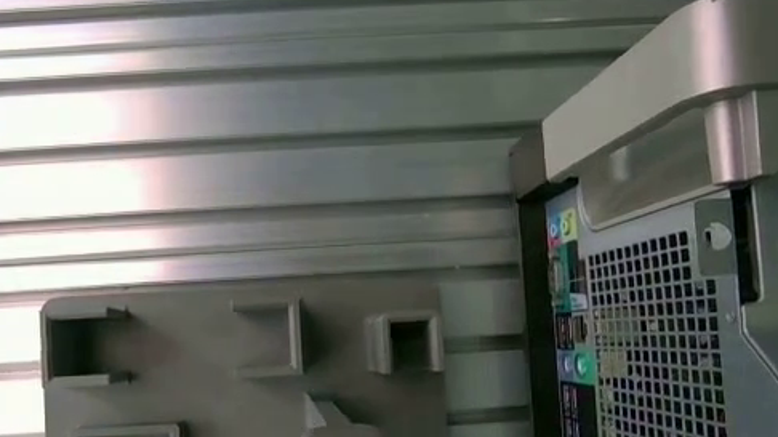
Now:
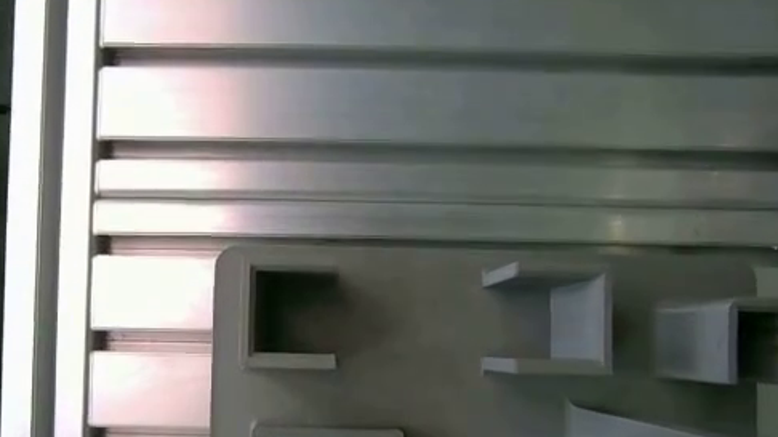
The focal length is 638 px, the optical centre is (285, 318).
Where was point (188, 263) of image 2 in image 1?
[28, 311]
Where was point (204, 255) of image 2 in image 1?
[35, 305]
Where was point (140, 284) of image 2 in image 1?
out of view
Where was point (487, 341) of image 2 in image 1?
[243, 354]
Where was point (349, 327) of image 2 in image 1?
[142, 351]
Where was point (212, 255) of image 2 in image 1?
[41, 305]
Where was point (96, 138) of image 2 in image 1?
out of view
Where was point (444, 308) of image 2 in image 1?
[210, 332]
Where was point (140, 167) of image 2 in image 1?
out of view
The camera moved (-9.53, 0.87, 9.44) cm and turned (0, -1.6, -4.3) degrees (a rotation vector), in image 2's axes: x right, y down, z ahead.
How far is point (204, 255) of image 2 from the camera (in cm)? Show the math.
Match in image 1: (35, 305)
Lens distortion: small
With the camera's turn undone = (35, 305) rotated by (0, 1.6, 4.3) degrees = (57, 287)
Parallax in x = 57 - 204 = -147 px
Pixels from centre = 57 - 285 = -228 px
Depth = (focal length · move right - pixels from centre · move ahead) / parallax = (638 · (-9.53) - (-228) · 9.44) / (-147) = (-6080.14 - (-2152.32)) / (-147) = -3927.82 / (-147) = 26.7 cm
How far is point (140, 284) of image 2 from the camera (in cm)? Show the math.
Match in image 1: out of view, so can't triangulate
Depth ≈ 26.4 cm
